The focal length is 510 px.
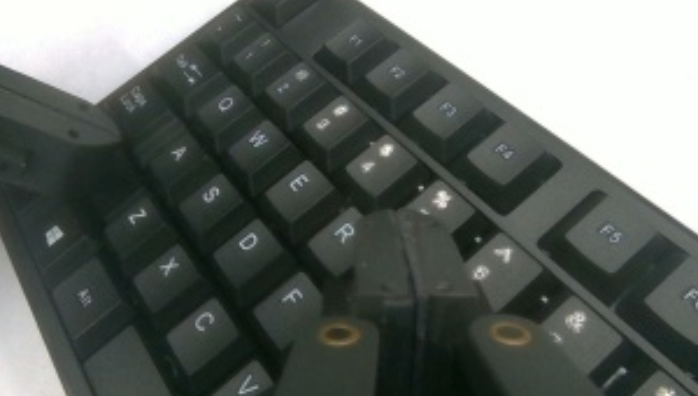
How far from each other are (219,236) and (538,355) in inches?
3.34

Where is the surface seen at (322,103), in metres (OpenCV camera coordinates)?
(-0.007, -0.026, 0.140)

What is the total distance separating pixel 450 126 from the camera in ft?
0.41

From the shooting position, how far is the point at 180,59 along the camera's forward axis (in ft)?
0.53

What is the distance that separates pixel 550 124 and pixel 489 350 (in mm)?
101

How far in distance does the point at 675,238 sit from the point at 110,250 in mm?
133

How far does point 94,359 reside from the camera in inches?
4.57

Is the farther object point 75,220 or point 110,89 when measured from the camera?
point 110,89

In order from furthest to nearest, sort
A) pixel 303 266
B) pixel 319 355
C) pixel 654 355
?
1. pixel 303 266
2. pixel 654 355
3. pixel 319 355

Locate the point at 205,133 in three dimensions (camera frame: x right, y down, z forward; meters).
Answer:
(-0.041, -0.018, 0.144)

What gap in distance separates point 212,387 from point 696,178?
0.13 meters

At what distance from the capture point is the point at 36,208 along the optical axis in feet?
0.47

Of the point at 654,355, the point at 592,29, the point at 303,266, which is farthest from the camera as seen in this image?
the point at 592,29

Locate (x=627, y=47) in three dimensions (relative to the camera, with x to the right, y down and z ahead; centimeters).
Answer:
(8.4, -4.6, 15.4)

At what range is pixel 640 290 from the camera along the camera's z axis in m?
0.10

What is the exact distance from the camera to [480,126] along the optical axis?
0.12 m

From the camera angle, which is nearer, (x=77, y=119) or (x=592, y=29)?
(x=77, y=119)

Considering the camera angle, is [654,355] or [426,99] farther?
[426,99]

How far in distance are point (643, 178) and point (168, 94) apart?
0.451 feet

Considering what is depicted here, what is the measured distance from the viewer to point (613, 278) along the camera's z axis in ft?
0.32

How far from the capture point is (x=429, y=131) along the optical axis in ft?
0.41

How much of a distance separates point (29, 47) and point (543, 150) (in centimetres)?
20.9

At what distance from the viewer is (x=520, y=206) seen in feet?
0.37
